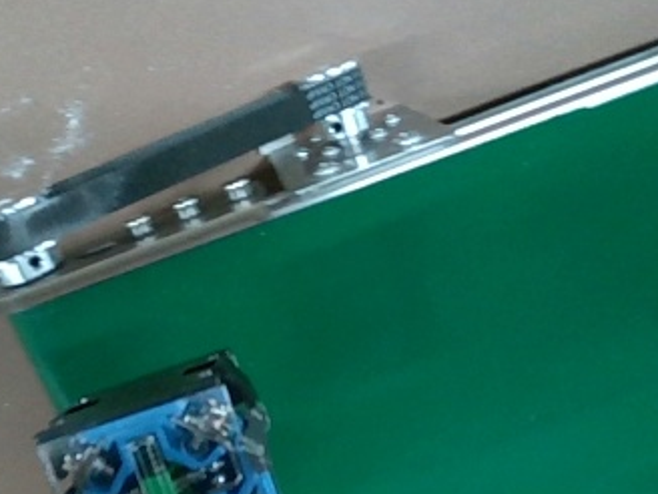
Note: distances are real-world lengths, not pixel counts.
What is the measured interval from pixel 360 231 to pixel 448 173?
2.9 cm

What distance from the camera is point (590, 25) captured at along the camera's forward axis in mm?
282

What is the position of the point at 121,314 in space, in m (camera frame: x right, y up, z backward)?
(-0.058, -0.019, -0.211)

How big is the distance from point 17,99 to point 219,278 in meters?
0.10

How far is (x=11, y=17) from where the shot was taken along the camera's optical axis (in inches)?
9.62

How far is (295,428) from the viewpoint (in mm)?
230

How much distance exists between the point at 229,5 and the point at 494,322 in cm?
13.3

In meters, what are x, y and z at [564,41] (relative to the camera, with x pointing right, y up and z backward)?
(0.082, 0.072, -0.282)

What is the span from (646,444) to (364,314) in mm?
103

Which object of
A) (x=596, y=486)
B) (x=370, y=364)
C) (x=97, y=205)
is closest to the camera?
(x=97, y=205)

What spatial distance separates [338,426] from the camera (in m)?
0.23

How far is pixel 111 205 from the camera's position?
0.21 metres

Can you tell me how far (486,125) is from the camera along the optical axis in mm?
218

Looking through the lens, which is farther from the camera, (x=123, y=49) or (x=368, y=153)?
(x=123, y=49)

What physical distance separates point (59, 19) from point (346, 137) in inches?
4.03

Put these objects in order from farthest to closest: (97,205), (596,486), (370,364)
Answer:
1. (596,486)
2. (370,364)
3. (97,205)

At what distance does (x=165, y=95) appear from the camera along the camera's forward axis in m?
0.26

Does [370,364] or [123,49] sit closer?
[370,364]

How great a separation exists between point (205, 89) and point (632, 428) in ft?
0.57

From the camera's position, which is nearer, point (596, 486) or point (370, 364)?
point (370, 364)

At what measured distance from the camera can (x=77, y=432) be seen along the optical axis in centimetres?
13.6

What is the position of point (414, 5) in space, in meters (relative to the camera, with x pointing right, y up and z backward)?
(0.028, 0.082, -0.268)

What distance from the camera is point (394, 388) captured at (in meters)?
0.23
